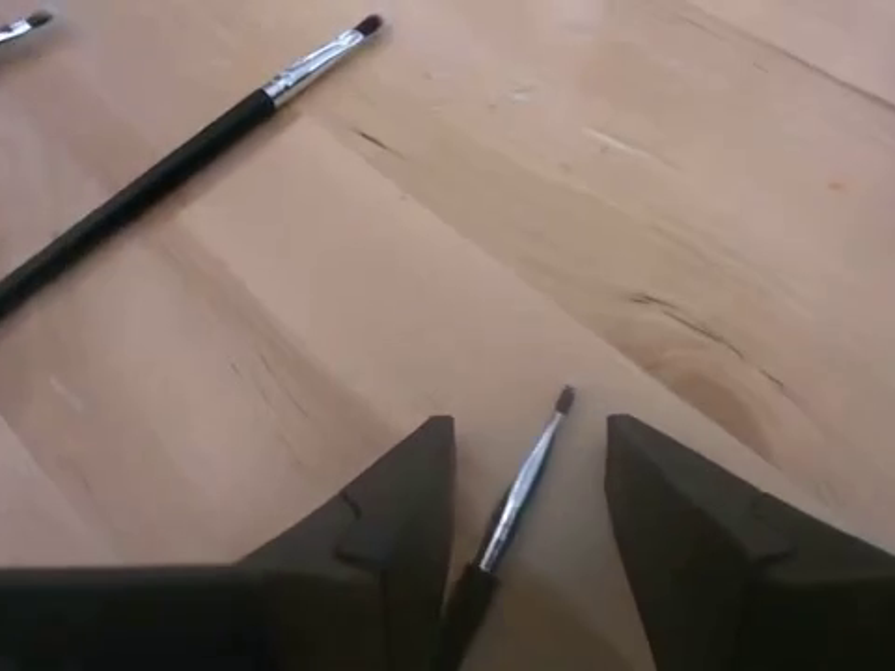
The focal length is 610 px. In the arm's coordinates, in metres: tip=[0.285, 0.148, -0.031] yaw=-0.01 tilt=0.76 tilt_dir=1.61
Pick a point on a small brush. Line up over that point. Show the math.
Small brush: at (519, 487)
Where the gripper would land: (537, 442)
Gap right in the image ≈ -0.004 m
Gap up in the image ≈ -0.010 m
Image right, in the arm's axes = (cos(yaw), sin(yaw)) = (cos(-0.01), sin(-0.01)) = (1.000, -0.010)
Image up, in the arm's axes = (-sin(yaw), cos(yaw)) = (0.010, 1.000)
Move = gap right × image right + gap up × image up = -0.004 × (1.000, -0.010) + (-0.010) × (0.010, 1.000) = (-0.004, -0.010) m
Target = tip + move = (0.285, 0.148) + (-0.004, -0.010) = (0.281, 0.138) m
Length of the move = √((-0.004)² + (-0.010)²) = 0.011 m
Lined up before the move (within 0.02 m)? 0.011 < 0.02, so yes
